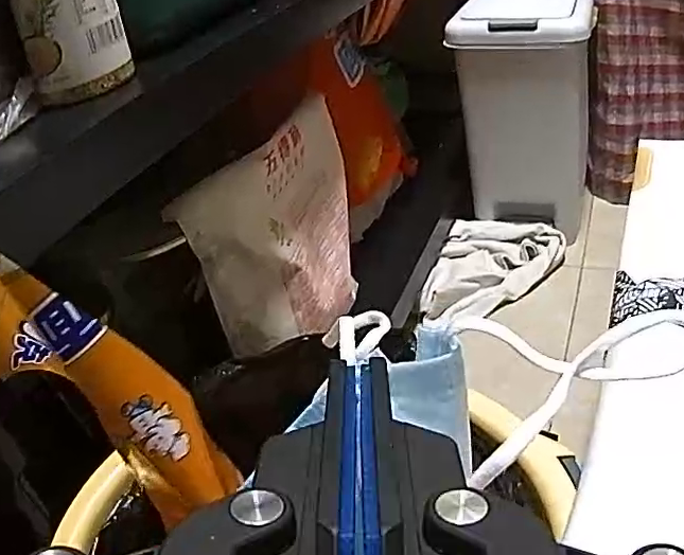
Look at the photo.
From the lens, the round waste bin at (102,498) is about three hundred forty-seven millimetres away.
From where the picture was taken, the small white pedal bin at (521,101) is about eight hundred thirty-six millimetres away.
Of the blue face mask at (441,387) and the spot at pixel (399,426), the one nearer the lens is the spot at pixel (399,426).
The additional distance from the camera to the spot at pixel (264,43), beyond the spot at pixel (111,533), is one hundred twelve millimetres.
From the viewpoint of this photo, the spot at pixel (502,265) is nine hundred four millimetres away.
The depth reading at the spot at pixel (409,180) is nine hundred seventy-two millimetres.
